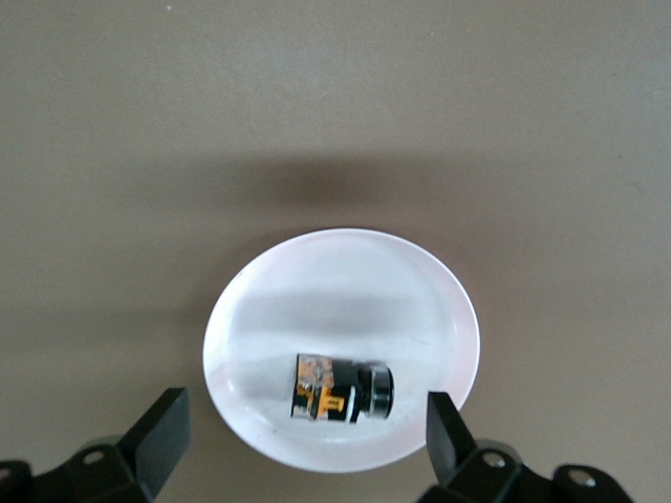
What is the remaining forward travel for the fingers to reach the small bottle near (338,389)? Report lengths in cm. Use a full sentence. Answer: In the pointing direction, the distance still to close between the jaws and the small bottle near (338,389) is 9.2 cm.
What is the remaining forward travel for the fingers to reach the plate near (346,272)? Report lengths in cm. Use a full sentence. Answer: In the pointing direction, the distance still to close between the jaws and the plate near (346,272) is 11.1 cm.
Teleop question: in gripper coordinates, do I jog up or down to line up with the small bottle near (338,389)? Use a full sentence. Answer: In the gripper's own frame, pointing straight at the small bottle near (338,389) requires the gripper to move down.
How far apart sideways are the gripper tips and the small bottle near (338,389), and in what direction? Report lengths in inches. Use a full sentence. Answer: Laterally, the small bottle near (338,389) lies away from the gripper tips by 0.5 in to the right.
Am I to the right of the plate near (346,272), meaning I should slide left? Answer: No
